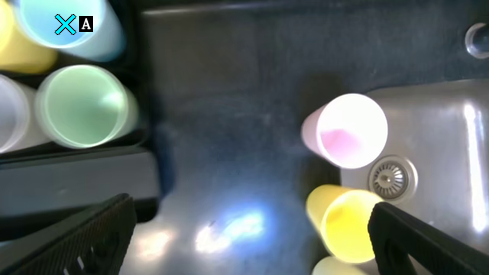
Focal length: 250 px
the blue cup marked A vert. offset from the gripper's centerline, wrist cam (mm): up: 67
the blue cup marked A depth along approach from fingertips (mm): 197
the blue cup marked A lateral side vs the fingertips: left
